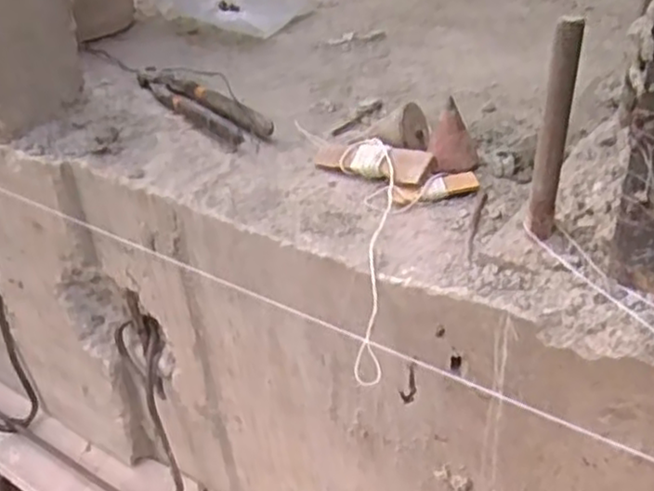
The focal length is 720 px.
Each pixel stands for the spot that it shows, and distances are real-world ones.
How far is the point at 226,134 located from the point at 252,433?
27.3cm

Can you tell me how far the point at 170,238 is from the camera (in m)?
0.579

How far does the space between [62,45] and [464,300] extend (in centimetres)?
45.8

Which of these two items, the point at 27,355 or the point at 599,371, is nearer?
the point at 599,371

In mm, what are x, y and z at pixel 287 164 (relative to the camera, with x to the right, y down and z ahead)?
(-32, -67, 594)

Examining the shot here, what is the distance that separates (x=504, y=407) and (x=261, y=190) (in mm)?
242

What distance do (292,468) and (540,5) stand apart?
0.654 m

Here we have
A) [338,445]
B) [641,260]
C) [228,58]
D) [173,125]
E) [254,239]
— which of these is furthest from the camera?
[228,58]

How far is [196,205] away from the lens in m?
0.542

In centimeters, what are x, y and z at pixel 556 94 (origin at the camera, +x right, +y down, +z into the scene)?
(12.4, -8.1, 38.9)

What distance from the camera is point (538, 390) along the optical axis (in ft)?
1.413

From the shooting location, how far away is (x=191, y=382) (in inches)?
26.80

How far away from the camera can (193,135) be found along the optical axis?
0.647 meters

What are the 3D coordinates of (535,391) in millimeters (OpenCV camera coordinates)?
(125, 87, 432)

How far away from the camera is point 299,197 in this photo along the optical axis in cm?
55.0

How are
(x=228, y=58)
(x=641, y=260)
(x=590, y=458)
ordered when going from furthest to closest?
(x=228, y=58) → (x=590, y=458) → (x=641, y=260)

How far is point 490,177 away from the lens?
55.2 cm

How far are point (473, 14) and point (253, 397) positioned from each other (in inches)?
21.86

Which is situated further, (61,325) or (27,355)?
(27,355)

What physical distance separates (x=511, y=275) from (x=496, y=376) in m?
0.064

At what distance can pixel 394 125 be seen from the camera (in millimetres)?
565

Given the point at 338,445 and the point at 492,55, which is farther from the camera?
the point at 492,55

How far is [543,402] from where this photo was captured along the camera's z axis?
17.00 inches
